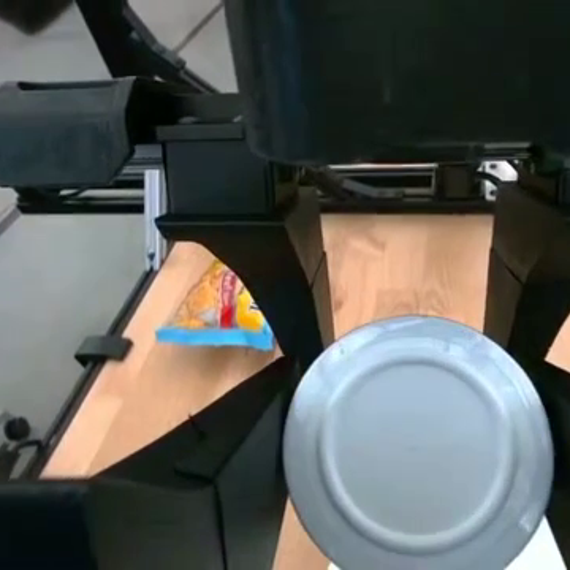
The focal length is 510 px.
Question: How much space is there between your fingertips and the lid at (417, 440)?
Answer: 1.0 inches

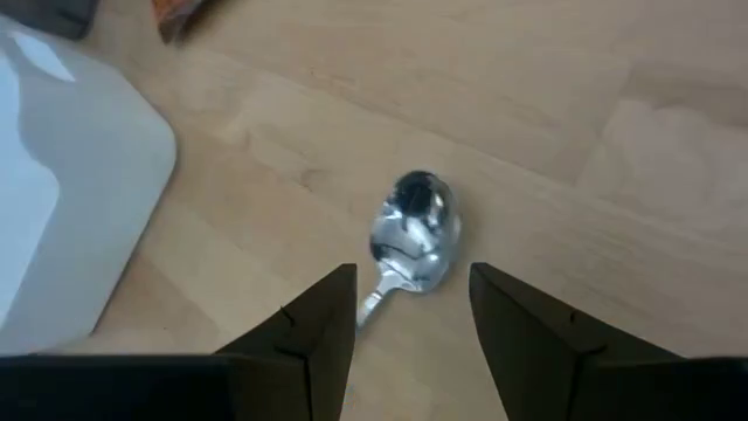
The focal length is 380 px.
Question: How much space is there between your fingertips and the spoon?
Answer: 1.3 inches

